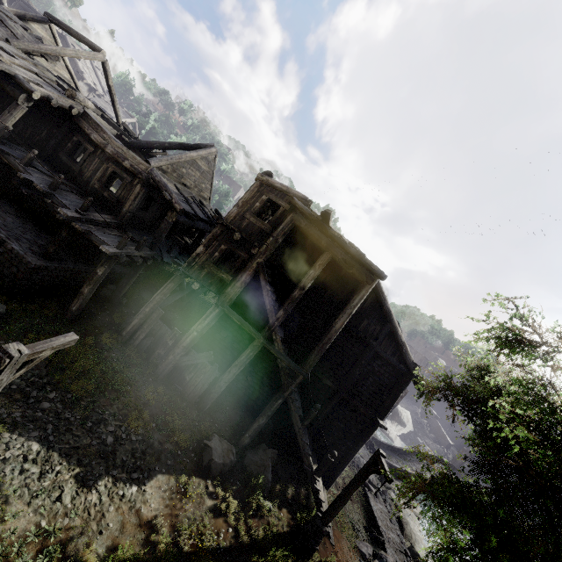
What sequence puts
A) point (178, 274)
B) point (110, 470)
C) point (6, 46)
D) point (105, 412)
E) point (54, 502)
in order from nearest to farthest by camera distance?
point (54, 502), point (110, 470), point (105, 412), point (178, 274), point (6, 46)

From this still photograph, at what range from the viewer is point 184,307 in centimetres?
1773

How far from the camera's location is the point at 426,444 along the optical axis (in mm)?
49000

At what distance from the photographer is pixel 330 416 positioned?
1446 cm

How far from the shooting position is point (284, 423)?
14.5m

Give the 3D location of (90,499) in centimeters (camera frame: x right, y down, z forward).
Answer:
(-516, 589, 759)

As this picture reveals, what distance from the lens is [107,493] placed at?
7941 millimetres

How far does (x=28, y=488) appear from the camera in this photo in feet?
22.8

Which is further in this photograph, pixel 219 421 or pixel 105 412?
pixel 219 421

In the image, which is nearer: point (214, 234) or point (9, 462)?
point (9, 462)

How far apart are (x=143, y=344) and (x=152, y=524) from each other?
6.58 m

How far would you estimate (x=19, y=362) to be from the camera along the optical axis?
4660mm

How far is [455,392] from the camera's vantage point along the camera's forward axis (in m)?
9.95

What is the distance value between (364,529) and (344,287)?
13046mm

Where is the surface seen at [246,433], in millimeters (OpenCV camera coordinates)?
(-1522, 6684, 12328)

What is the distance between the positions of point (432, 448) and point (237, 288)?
53463 millimetres

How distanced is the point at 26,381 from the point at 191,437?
5.82 metres

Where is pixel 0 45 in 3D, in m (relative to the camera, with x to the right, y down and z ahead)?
(-12.18, -10.24, 12.20)

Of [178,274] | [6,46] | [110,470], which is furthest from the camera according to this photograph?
[6,46]

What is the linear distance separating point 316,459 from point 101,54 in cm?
2638

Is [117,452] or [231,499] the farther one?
[231,499]

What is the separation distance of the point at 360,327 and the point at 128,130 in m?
20.6

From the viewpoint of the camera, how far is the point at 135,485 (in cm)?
853
